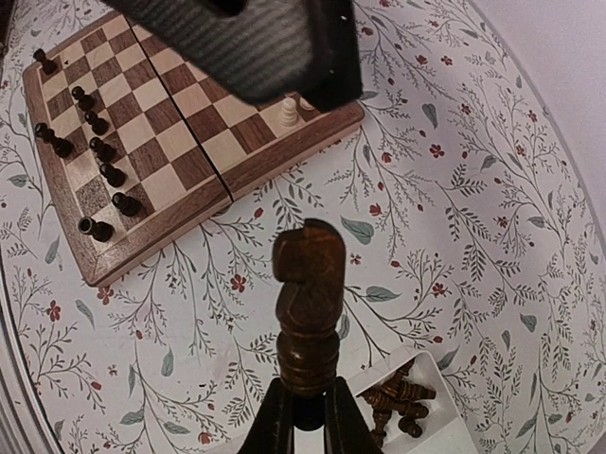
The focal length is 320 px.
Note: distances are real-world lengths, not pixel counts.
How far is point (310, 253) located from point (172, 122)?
0.242 metres

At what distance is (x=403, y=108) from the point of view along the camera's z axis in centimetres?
32.0

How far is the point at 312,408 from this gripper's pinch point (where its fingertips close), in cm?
1.7

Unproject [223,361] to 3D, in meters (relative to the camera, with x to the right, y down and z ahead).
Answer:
(-0.067, 0.114, 0.246)

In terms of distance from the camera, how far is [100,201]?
0.774ft

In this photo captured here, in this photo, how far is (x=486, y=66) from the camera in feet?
1.175

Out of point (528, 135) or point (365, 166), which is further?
point (528, 135)

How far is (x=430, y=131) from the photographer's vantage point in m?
0.318

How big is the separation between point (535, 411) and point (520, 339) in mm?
103

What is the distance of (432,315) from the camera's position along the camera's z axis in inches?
10.88

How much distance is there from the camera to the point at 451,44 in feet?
1.172

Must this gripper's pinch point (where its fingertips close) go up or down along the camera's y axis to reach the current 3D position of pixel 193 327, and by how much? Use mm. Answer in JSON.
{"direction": "down", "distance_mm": 33}

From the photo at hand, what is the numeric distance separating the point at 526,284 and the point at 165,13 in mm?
384

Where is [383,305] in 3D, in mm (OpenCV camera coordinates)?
(69, 71, 273)

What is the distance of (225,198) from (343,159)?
116 mm

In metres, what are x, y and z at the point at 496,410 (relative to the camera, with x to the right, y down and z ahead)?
(0.205, 0.198, 0.263)

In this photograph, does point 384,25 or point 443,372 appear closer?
point 443,372

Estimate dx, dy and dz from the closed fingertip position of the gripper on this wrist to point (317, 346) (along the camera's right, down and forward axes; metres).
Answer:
(0.002, -0.022, -0.018)

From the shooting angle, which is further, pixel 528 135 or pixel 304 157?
pixel 528 135

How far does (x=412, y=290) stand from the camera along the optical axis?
0.279 m

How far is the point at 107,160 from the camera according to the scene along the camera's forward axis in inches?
9.55

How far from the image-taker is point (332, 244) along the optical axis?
0.069 meters

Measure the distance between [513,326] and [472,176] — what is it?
0.556 ft

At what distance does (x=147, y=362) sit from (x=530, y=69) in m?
0.620

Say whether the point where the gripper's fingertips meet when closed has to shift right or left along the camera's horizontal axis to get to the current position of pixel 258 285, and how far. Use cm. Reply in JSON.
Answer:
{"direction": "left", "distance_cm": 3.9}
